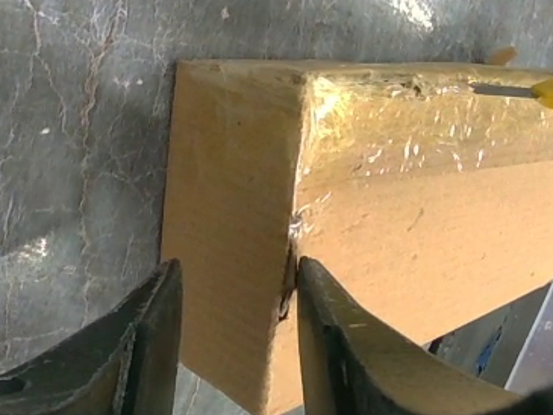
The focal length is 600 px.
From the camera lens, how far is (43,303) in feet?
0.53

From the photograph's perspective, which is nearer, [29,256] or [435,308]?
[29,256]

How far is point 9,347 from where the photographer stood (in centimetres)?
15.7

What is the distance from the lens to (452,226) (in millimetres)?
204

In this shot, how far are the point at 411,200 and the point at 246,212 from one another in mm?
57

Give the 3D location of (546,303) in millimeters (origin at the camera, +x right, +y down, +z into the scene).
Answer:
(190, 68, 429)

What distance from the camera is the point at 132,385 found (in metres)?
0.08

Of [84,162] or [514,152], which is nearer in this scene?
[84,162]

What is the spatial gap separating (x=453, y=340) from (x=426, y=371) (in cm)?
28.3

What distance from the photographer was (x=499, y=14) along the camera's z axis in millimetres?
277

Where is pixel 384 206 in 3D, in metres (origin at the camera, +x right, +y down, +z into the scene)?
(0.030, 0.000, 0.171)

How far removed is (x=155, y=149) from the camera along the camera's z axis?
0.558 feet

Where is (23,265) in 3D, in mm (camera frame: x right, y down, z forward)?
(-67, 15, 153)

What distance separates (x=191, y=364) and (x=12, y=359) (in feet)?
0.16

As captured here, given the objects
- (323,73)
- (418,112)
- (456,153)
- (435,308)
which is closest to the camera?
(323,73)

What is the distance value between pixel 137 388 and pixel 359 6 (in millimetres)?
168

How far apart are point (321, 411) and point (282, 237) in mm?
53

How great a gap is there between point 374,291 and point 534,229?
0.356ft

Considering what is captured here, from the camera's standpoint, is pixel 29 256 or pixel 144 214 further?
pixel 144 214

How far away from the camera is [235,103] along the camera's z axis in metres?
0.15

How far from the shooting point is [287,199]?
0.463ft

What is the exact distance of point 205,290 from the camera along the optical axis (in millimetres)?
165

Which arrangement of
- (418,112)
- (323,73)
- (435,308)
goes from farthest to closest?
(435,308), (418,112), (323,73)
